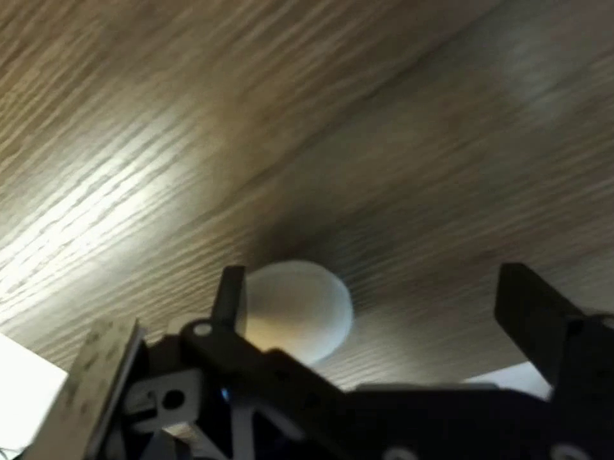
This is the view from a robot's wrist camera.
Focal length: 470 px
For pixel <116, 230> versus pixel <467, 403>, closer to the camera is pixel <467, 403>.
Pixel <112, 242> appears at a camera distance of 0.183 m.
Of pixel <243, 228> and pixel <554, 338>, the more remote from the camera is pixel <243, 228>.
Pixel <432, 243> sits 0.167 m from the camera.
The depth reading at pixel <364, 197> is 0.158 m.
